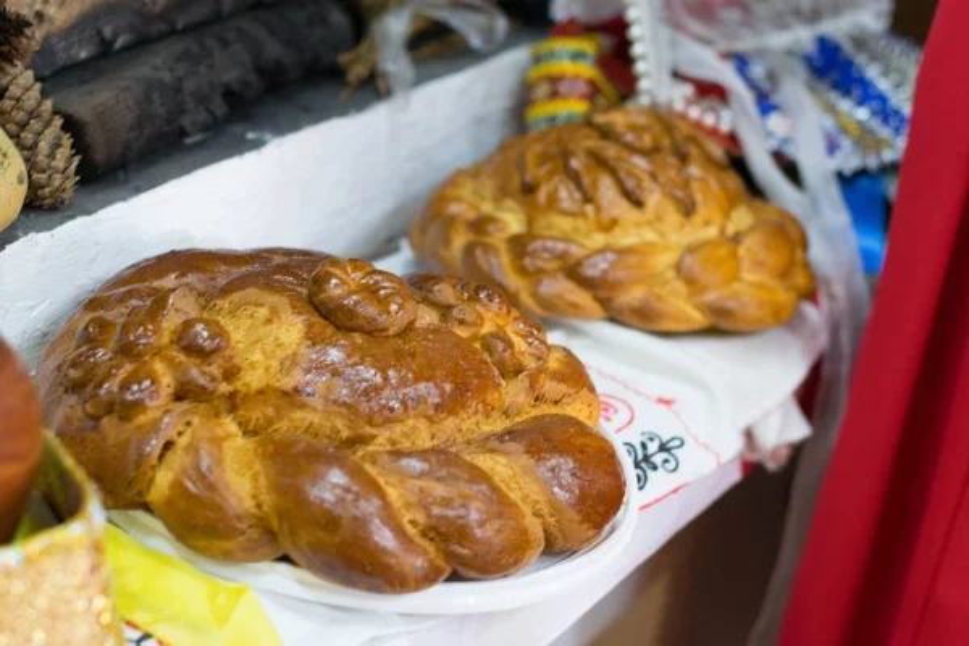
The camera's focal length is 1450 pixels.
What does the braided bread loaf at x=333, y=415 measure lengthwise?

About 10.2 inches

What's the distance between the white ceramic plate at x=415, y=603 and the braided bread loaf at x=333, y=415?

About 3.5 inches

